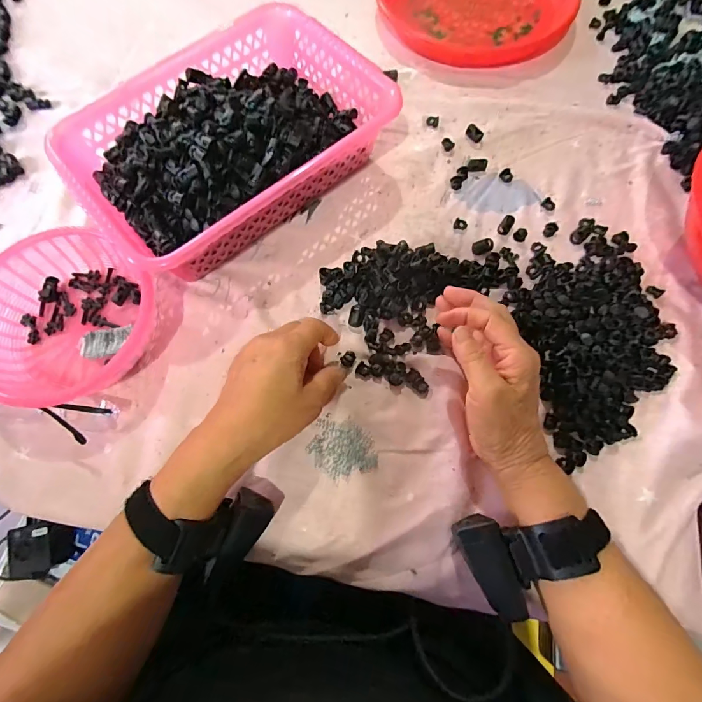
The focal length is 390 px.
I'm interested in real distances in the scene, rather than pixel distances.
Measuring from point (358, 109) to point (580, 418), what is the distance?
386mm

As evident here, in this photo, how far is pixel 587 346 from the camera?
14.12 inches

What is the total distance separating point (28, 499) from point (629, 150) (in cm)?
71.5

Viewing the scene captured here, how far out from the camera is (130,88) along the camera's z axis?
40.2 cm

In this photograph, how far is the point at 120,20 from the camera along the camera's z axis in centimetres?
54.9

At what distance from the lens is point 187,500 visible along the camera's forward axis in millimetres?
246

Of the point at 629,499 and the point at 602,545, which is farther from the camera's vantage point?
the point at 629,499

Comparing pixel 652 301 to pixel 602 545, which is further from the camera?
pixel 652 301

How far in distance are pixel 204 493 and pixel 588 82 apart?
24.76 inches

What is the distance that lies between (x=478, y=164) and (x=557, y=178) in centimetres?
8.9

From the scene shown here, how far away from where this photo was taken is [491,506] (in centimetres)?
32.3

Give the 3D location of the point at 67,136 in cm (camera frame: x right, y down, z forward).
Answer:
(-28.3, -21.3, 38.4)

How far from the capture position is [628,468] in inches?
13.09

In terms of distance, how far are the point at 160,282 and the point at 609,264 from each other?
17.89 inches

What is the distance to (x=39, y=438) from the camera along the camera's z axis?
1.110 feet

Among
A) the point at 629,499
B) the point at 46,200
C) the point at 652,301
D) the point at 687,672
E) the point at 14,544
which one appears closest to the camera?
the point at 687,672

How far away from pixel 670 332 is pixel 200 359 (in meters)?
0.448

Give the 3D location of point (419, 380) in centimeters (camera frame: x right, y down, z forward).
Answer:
(6.3, 2.8, 35.7)

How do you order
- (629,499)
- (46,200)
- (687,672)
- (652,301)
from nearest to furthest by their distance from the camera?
1. (687,672)
2. (629,499)
3. (652,301)
4. (46,200)

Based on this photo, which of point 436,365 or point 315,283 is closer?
point 436,365

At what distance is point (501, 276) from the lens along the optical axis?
15.60 inches

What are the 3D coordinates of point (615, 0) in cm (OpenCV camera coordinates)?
(35.4, -46.9, 54.8)

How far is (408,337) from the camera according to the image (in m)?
0.374
